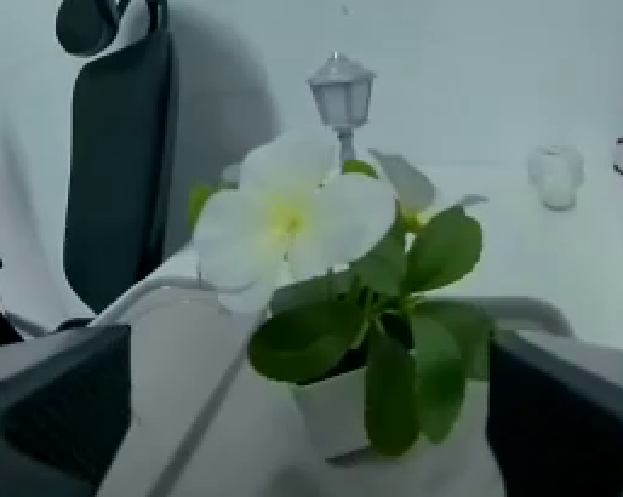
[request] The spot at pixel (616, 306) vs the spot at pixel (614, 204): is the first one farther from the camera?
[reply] nope
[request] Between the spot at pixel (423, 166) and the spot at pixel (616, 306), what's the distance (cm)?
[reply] 35.9 centimeters
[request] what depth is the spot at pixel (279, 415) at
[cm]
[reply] 20.1 centimeters
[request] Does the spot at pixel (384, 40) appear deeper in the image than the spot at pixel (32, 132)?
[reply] nope
